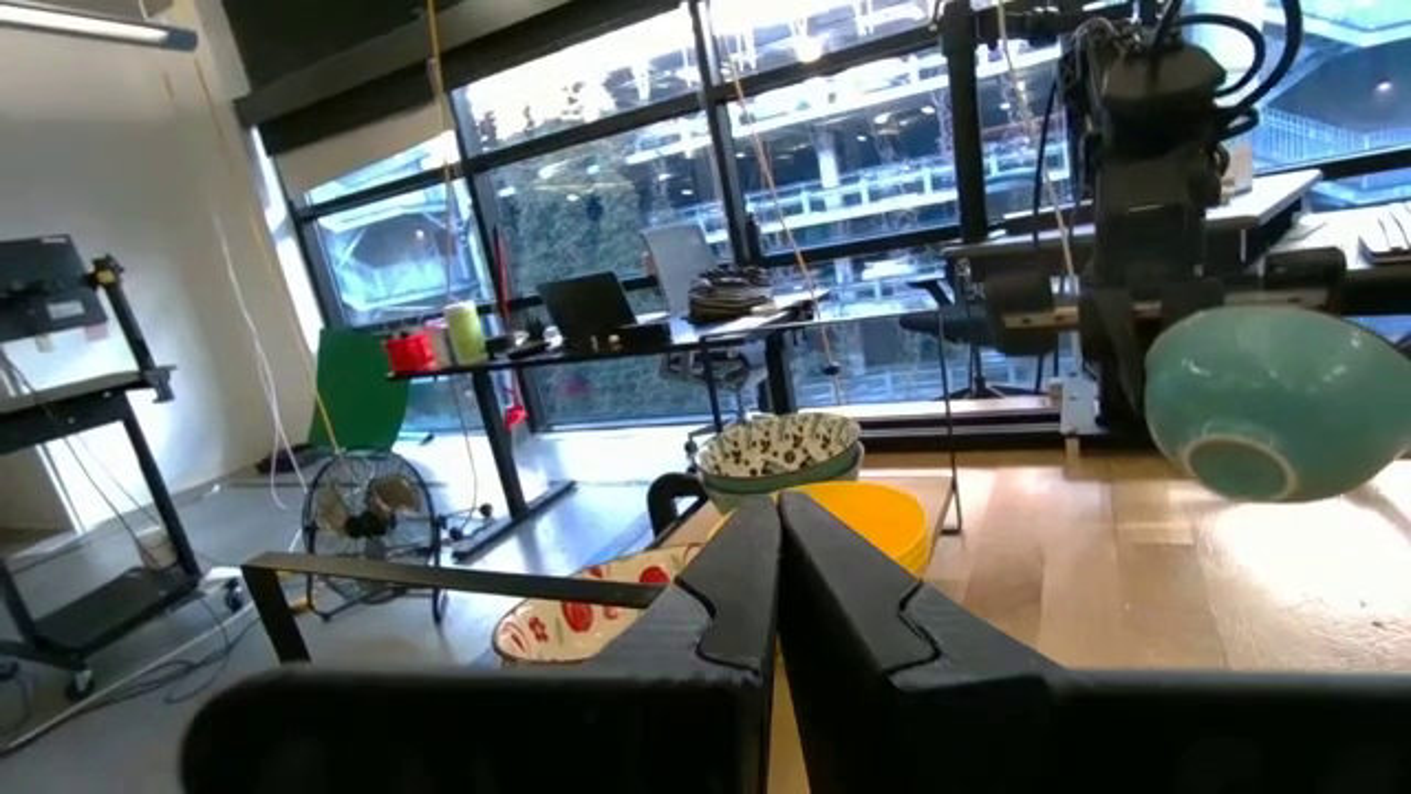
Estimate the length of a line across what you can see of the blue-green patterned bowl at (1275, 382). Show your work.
Physical size ≈ 9.6 cm
Edge pixels: (1277, 307), (1277, 501)
Size in the image = 501 - 307 = 194 px
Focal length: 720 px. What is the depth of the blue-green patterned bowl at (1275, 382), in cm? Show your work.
Depth = focal length × physical size / size in the image = 720 × 9.6 / 194 = 35.6 cm
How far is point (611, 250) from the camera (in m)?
3.628
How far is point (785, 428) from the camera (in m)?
0.556
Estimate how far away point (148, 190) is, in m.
3.536
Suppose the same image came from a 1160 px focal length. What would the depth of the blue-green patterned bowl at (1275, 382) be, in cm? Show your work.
Depth = focal length × physical size / size in the image = 1160 × 9.6 / 194 = 57.4 cm
